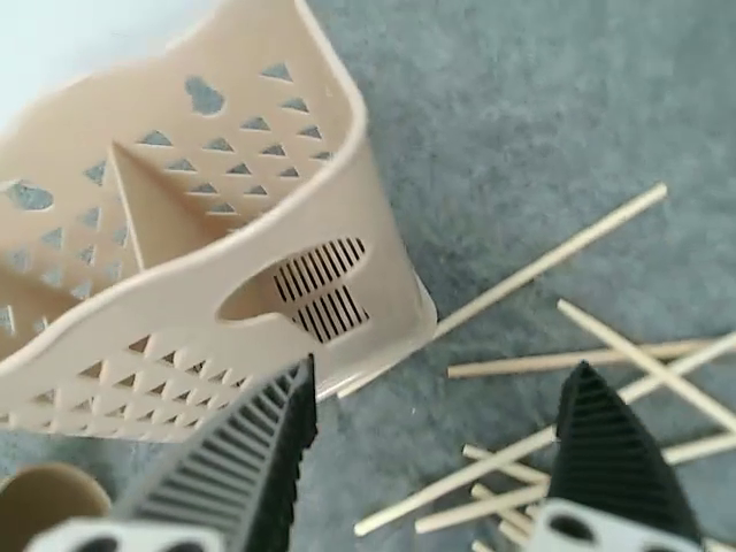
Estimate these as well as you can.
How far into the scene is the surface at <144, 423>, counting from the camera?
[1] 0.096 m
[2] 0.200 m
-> [2]
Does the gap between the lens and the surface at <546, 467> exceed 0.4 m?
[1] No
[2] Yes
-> [1]
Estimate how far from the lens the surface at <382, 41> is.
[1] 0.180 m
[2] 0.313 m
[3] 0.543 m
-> [2]
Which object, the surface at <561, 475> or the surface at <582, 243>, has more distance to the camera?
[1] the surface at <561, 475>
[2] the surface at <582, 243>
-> [2]
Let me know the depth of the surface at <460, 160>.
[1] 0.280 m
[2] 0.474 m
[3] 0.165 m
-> [1]
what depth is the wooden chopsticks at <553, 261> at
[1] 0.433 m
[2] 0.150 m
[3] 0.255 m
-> [3]
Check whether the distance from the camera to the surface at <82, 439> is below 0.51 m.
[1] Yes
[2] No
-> [1]
